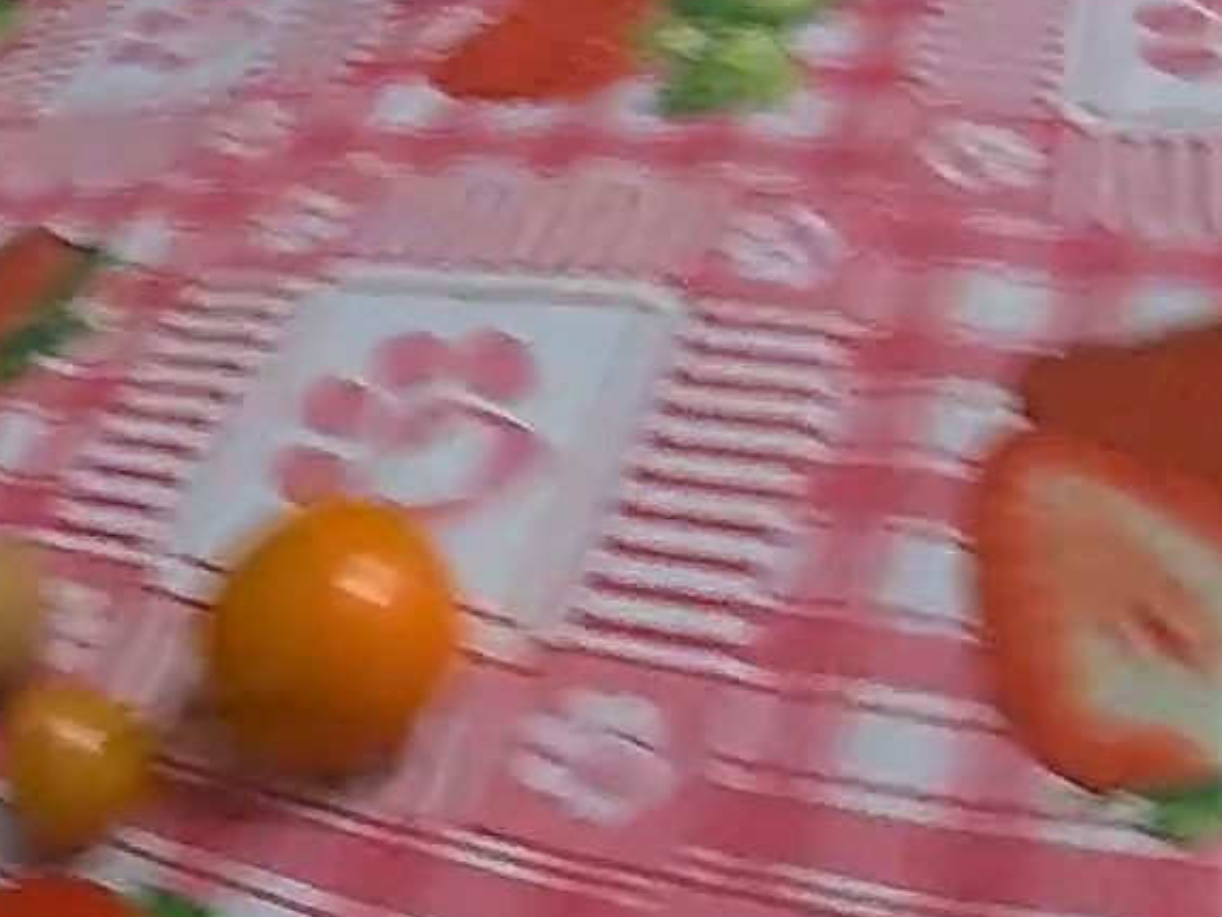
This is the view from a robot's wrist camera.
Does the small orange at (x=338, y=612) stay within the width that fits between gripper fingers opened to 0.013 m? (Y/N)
N
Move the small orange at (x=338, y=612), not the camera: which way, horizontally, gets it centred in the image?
right
